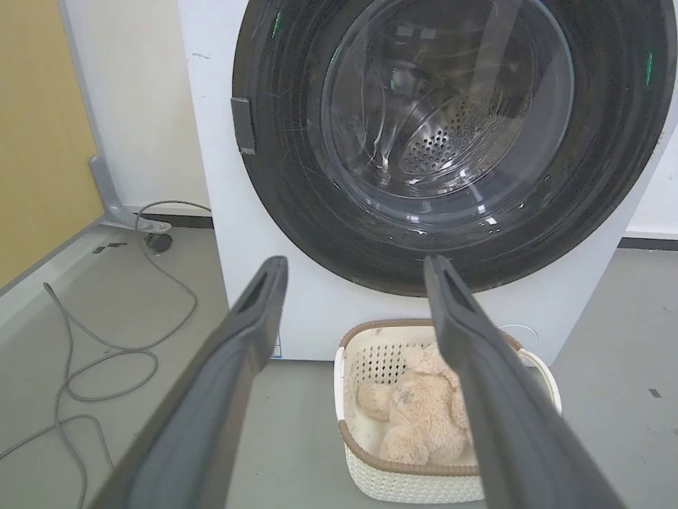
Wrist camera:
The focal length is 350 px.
Is the white washing machine located at (210, 106) in excess of 600 mm from the lens?
Answer: Nope.
how far between the white washing machine located at (210, 106) and pixel (304, 480)
Answer: About 542 mm.
From where the camera stands, is pixel (446, 393) or pixel (534, 61) closer?
Answer: Pixel (534, 61).
Is pixel (638, 427) in excess of 300 mm from the lens?
Answer: Yep.
Let me know the depth of pixel (524, 215).
Answer: About 461 mm.
Camera-to-pixel (304, 480) range?
Answer: About 529 mm.
What distance separates pixel (320, 389) from the camera?
Answer: About 660 mm.
